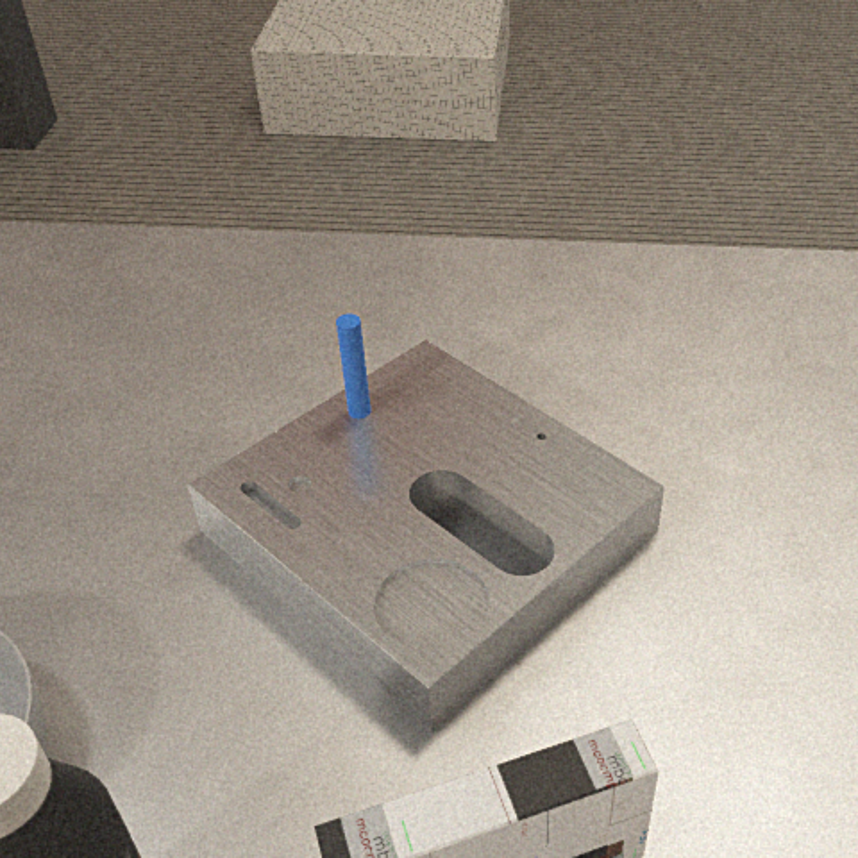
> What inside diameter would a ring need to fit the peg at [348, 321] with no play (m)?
around 0.011 m
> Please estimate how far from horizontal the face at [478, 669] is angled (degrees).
around 90°
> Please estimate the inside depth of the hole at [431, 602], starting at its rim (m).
around 0.003 m
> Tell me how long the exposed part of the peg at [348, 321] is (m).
around 0.056 m
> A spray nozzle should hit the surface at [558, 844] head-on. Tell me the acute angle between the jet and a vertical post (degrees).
around 90°
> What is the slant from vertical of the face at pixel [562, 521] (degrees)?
around 90°
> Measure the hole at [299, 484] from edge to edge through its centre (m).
around 0.011 m
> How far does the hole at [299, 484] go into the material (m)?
around 0.003 m
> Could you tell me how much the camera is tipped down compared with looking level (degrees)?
around 42°
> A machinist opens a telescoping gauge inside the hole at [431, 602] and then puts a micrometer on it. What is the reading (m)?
around 0.048 m
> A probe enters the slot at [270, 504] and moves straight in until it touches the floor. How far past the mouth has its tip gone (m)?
around 0.007 m
